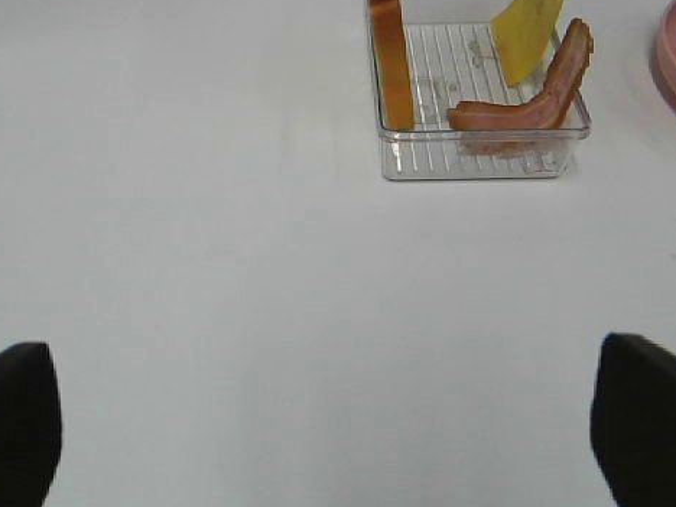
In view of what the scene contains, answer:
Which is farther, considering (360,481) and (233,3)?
(233,3)

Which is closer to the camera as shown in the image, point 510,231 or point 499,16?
point 510,231

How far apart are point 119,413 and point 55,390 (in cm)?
26.9

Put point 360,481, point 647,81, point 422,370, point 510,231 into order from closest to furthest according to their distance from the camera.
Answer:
1. point 360,481
2. point 422,370
3. point 510,231
4. point 647,81

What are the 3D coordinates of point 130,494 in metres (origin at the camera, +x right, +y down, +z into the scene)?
(-0.100, 0.115, 0.353)

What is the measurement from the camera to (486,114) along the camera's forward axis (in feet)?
1.663

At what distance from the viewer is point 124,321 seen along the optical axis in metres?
0.409

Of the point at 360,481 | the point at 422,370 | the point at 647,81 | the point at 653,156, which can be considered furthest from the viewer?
the point at 647,81

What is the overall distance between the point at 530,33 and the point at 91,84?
332 millimetres

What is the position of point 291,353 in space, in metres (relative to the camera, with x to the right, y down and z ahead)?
(-0.026, 0.055, 0.400)

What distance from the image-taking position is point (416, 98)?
0.530 meters

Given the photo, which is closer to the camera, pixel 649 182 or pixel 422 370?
pixel 422 370

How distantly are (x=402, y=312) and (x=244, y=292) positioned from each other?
9.3 cm

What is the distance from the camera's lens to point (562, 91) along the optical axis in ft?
1.553

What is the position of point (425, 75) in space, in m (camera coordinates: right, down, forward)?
(0.068, -0.138, 0.546)

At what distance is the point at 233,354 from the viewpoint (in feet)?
1.307

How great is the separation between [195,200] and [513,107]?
23.5cm

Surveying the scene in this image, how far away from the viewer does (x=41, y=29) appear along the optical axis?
56.8cm

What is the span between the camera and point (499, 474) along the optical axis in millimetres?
364

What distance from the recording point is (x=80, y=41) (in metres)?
0.560

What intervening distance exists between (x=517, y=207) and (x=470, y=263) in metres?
0.060

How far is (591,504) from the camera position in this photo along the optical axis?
357mm

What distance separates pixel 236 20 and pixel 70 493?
1.270ft
